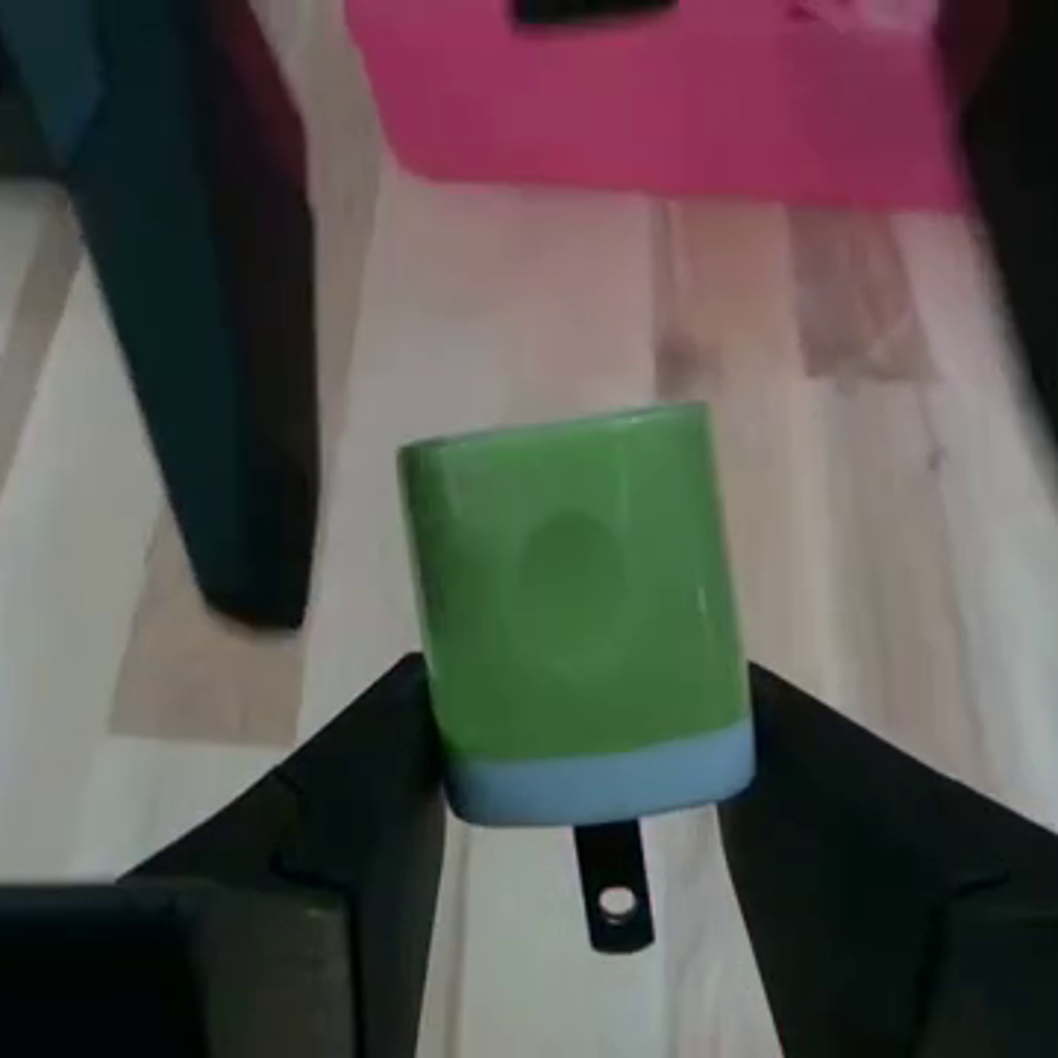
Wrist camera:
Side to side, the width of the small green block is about 2.5 cm.
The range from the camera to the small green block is 7.3 cm.
